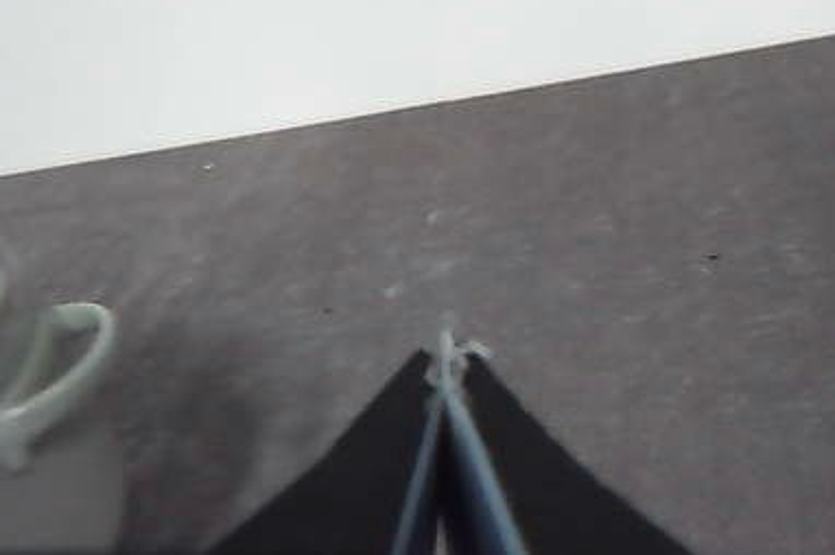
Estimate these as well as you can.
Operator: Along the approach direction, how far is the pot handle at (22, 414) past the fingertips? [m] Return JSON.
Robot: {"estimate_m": 0.180}
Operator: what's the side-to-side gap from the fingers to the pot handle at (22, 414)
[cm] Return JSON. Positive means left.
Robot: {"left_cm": 15.1}
